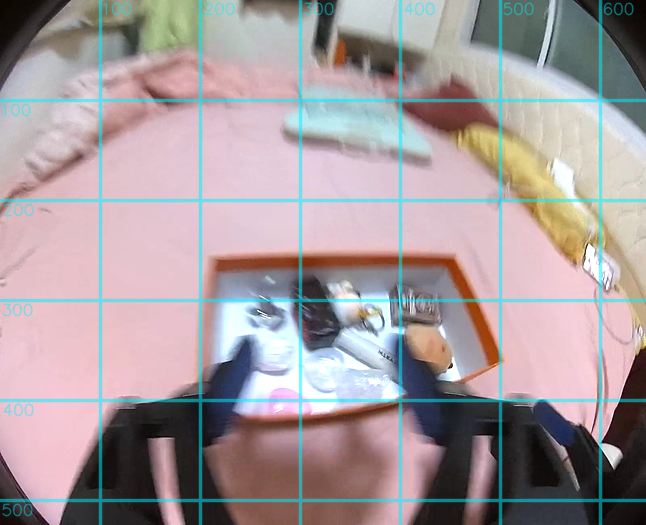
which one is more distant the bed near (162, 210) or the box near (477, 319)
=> Comparing the bed near (162, 210) with the box near (477, 319), the object at greater depth is the bed.
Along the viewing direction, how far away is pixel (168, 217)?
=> Pixel (168, 217) is at a depth of 30.8 cm.
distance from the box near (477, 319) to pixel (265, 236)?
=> Straight-line distance, the box near (477, 319) to pixel (265, 236): 26.2 cm.
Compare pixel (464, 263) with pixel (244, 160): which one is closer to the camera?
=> When pixel (464, 263) and pixel (244, 160) are compared by distance to the camera, the closer is pixel (464, 263).
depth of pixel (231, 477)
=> The distance between the lens and pixel (231, 477) is 14.0 cm.
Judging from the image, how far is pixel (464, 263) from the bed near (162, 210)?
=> Taking depth into account, pixel (464, 263) and the bed near (162, 210) are 46.7 cm apart.
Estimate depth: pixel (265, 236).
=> Seen from the camera, pixel (265, 236) lies at a depth of 30.7 cm.
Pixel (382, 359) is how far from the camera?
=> Along the camera's viewing axis, pixel (382, 359) is 21.9 cm out.
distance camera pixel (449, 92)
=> Along the camera's viewing axis, pixel (449, 92) is 71.8 cm out.
